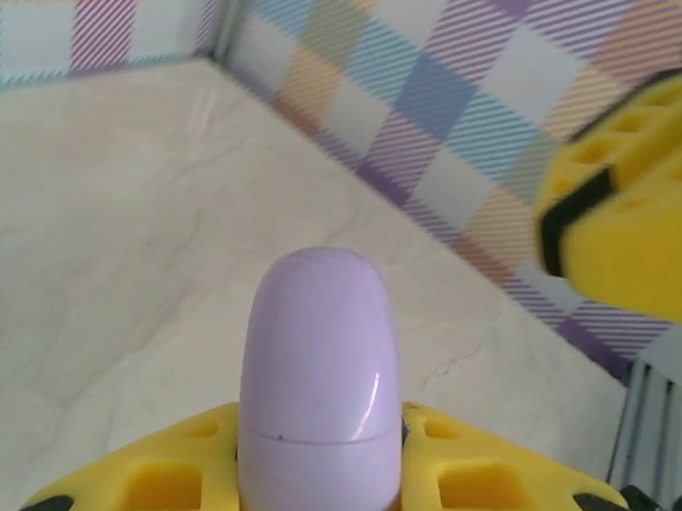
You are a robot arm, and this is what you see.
[request] Given 240 millimetres, is point <112, 223> nearer the camera than that? Answer yes or no.
[reply] no
[request] Can you tell me which is farther away, point <380, 98> or point <200, 305>?
[reply] Point <380, 98>, it's more distant.
[request] Which is further into the scene, point <396, 139> or point <3, 233>?
[reply] Point <396, 139>, I'd say.
[request] Point <150, 210> is how far from the camera?
[reply] Roughly 520 millimetres from the viewpoint.
